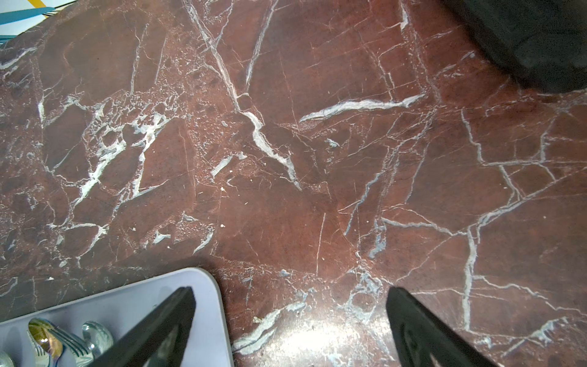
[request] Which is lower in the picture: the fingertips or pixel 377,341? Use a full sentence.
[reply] Pixel 377,341 is lower in the picture.
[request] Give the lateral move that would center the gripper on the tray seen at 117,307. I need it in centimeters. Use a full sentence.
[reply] The side offset from the fingertips to the tray seen at 117,307 works out to 21.2 cm to the left.
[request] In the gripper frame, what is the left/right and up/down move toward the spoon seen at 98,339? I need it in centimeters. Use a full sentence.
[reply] Move the gripper 22.3 cm to the left and 17.5 cm down.
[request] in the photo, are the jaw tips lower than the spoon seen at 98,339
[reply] No.
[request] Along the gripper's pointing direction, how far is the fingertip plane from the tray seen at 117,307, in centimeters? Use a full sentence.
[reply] Looking down the gripper's axis, the fingertips are behind the tray seen at 117,307 by 9.6 cm.
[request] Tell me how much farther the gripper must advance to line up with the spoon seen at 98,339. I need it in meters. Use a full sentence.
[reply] The approach-axis offset between the TCP and the spoon seen at 98,339 is 0.073 m.
